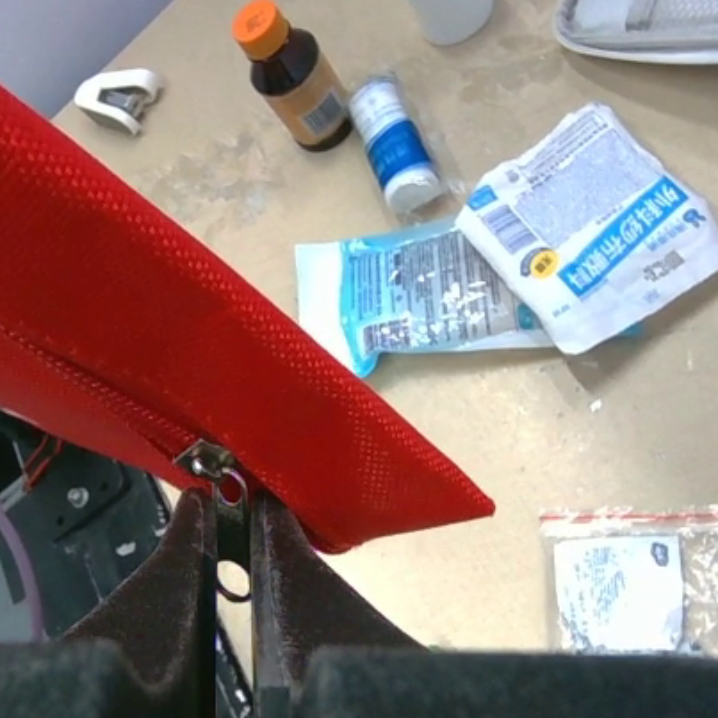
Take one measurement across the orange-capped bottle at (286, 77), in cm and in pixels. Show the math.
True size ~ 4.1 cm
Endpoints: (260, 94), (322, 56)
Size in pixels = sqrt((322 - 260)**2 + (94 - 56)**2) = 73 px
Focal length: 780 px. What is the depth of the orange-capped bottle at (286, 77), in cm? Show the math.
Distance = focal length * true size / size in pixels = 780 * 4.1 / 73 = 43.8 cm
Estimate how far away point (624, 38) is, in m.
0.384
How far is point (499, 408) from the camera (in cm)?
39.6
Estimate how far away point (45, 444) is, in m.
0.537
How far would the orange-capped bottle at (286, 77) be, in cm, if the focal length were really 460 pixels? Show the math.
Distance = focal length * true size / size in pixels = 460 * 4.1 / 73 = 25.8 cm
